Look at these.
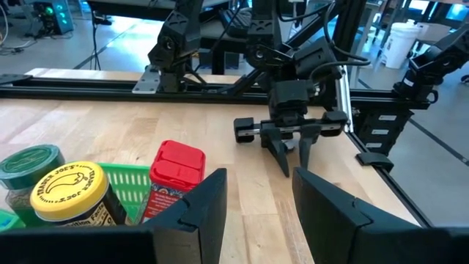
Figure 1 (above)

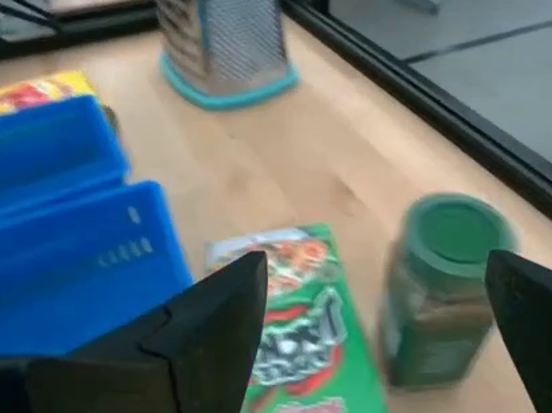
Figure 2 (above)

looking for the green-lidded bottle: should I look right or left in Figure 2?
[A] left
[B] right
B

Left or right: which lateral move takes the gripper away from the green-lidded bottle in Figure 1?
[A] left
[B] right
B

